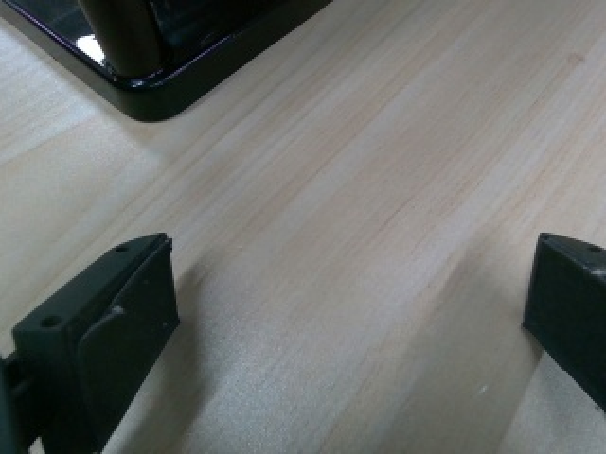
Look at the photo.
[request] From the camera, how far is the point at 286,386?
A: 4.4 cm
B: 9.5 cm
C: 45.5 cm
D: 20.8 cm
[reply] B: 9.5 cm
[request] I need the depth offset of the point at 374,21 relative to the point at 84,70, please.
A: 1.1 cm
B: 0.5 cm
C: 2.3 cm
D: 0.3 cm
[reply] C: 2.3 cm
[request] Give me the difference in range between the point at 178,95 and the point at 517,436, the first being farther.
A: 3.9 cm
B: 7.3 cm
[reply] A: 3.9 cm
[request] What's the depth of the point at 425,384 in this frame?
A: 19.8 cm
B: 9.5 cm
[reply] B: 9.5 cm
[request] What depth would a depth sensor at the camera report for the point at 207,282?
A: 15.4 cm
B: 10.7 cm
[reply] B: 10.7 cm
